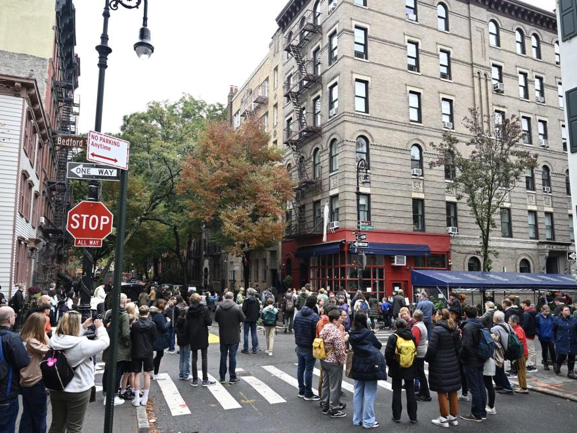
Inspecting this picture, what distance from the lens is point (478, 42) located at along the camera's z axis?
3210 cm

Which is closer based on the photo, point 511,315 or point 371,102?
point 511,315

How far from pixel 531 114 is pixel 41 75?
3334 cm

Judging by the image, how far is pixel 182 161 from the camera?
30.2m

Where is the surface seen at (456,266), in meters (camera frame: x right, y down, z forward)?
(11.13, 3.30, 29.39)

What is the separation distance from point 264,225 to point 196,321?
17646 mm

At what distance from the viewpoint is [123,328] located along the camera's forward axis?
825cm

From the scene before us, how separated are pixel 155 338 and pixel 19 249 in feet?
51.6

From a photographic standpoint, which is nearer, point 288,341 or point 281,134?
point 288,341

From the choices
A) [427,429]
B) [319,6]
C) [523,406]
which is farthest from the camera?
[319,6]

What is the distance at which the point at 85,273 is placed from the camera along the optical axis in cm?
1077

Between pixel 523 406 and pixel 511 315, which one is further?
pixel 511 315

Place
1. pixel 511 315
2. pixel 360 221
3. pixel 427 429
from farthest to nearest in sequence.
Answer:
pixel 360 221 → pixel 511 315 → pixel 427 429

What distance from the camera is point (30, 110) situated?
68.7 ft

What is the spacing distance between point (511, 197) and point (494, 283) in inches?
500

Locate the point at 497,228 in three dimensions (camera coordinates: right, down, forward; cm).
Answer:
(1467, 83, 3111)

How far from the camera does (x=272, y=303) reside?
1386 centimetres

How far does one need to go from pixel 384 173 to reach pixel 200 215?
12.2 m

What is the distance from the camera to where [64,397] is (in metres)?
5.27

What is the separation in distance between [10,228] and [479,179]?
2429cm

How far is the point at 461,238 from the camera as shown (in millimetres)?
29969

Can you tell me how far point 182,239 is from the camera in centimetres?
4619

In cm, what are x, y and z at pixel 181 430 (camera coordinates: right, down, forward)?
(-175, 349, 721)
